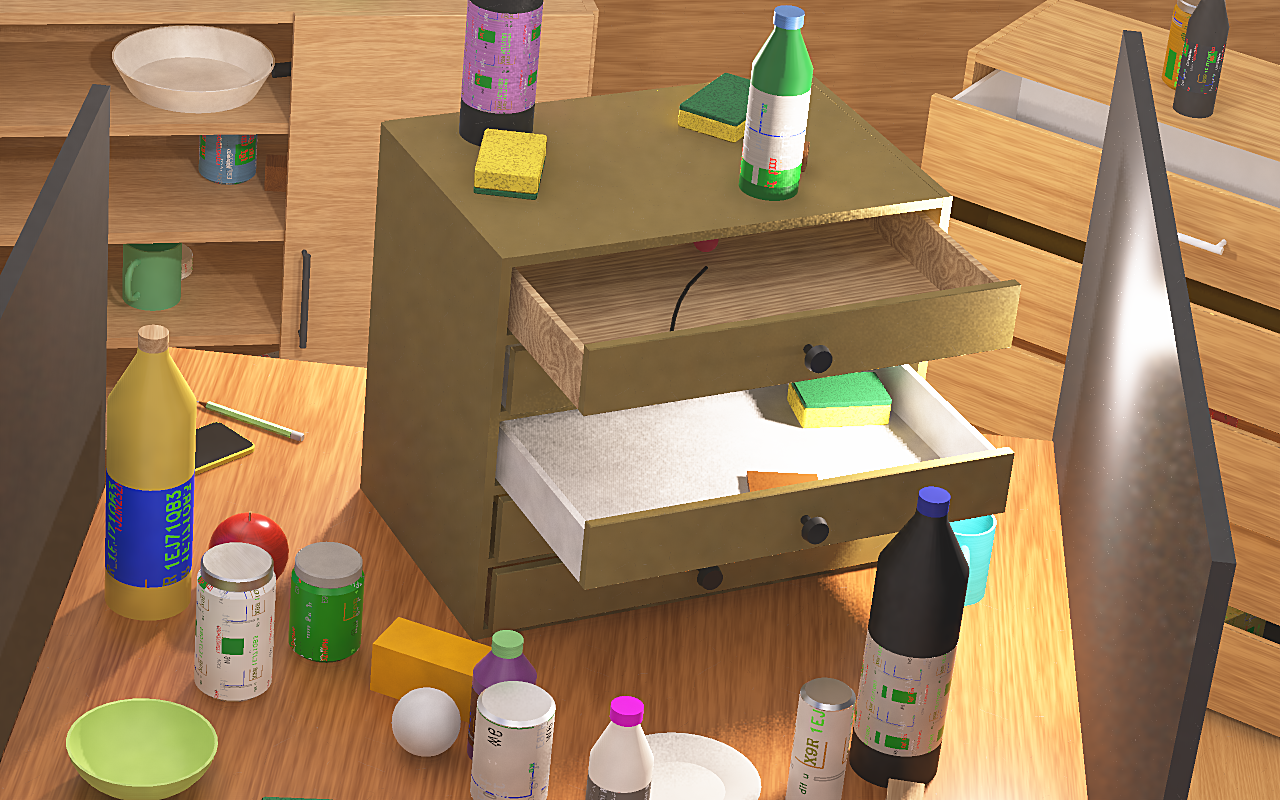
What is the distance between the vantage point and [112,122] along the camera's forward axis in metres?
4.93

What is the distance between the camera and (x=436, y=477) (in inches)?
138.09

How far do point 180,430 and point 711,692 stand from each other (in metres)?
0.59

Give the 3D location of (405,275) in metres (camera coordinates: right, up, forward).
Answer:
(-0.241, 0.128, 3.504)

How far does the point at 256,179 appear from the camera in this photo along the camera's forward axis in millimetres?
5203

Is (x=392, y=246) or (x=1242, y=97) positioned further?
(x=1242, y=97)

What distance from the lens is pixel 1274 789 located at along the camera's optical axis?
4993mm

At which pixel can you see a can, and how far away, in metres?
(512, 742), 3.183 metres

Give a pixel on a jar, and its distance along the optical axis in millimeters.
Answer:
(326, 602), 3381 millimeters

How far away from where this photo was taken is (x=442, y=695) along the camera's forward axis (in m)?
3.28

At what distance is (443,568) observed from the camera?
138.87 inches

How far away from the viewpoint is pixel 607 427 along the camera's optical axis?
3.51 metres

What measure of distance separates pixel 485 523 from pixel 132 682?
1.257 ft

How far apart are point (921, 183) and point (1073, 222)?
1.53 meters

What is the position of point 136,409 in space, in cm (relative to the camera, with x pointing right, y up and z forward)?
(-49.5, -0.9, 334.7)

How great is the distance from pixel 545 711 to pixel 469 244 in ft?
1.55

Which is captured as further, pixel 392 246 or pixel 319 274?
pixel 319 274

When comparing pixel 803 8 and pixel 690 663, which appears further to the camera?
pixel 803 8

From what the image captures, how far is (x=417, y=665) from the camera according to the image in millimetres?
3352
